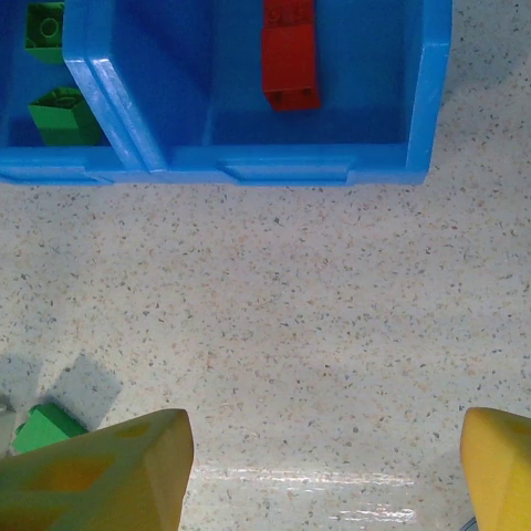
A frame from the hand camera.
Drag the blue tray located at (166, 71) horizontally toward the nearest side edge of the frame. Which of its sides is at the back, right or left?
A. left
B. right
B
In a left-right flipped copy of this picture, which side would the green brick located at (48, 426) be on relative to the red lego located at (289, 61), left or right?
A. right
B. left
A
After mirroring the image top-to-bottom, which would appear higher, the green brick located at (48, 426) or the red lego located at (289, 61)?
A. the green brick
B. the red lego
A
